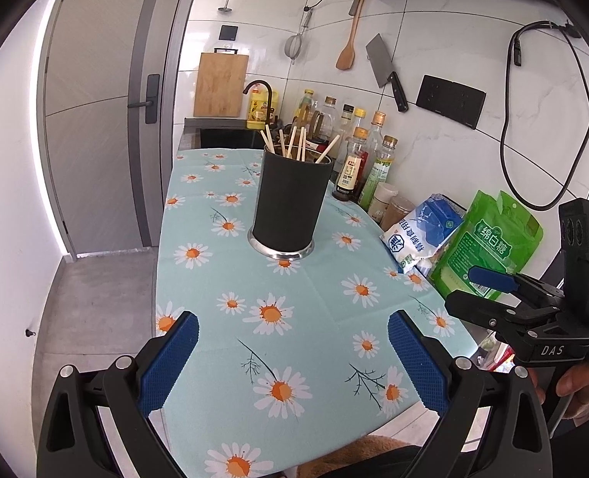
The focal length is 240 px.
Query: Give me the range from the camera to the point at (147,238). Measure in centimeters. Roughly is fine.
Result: 144cm
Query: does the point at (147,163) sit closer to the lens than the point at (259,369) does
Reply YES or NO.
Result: NO
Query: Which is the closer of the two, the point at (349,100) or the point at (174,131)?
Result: the point at (349,100)
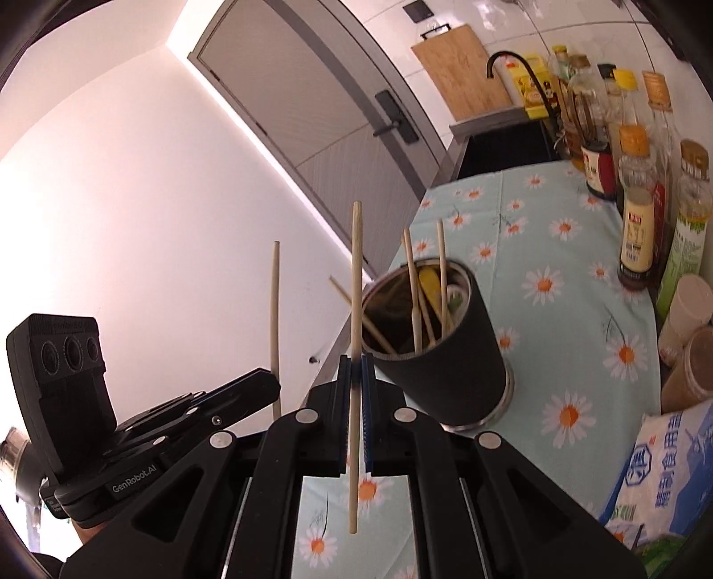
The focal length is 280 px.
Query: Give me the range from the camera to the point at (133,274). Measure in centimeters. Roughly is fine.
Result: 101cm
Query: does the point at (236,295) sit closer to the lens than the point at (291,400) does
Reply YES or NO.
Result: YES
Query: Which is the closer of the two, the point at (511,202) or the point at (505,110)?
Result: the point at (511,202)
